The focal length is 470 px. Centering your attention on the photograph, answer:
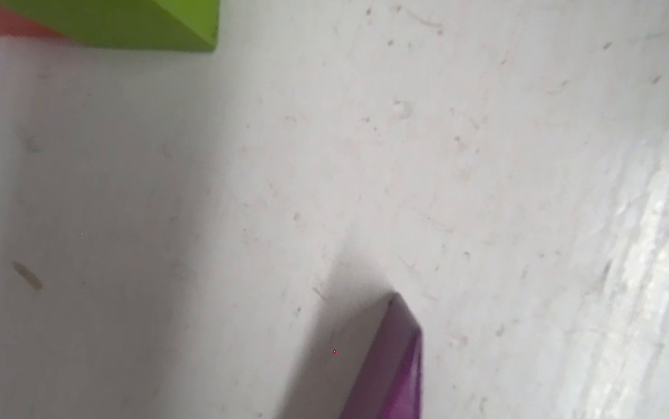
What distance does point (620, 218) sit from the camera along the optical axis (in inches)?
3.58

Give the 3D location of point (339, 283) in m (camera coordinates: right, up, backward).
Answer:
(0.001, -0.015, -0.099)

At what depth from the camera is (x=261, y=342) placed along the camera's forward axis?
10.1 cm

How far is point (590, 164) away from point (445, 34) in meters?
0.04

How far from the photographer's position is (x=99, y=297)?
0.11 m

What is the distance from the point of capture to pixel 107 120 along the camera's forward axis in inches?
4.16

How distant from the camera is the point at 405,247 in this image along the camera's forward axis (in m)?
0.10

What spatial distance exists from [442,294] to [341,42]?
5.2 centimetres

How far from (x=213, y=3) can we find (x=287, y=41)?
0.02 metres

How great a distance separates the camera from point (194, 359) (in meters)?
0.10

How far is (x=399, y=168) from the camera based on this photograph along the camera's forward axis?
9.7 centimetres

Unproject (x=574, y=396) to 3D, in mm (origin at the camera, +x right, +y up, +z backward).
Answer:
(48, -35, -92)

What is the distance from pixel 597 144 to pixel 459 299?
0.04 meters

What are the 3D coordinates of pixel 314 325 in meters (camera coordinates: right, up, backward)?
(-0.004, -0.023, -0.100)

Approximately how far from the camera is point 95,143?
0.11m

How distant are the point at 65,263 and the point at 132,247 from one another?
17 millimetres

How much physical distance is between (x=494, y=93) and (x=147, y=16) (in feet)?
0.21

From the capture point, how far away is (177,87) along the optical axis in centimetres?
10.3
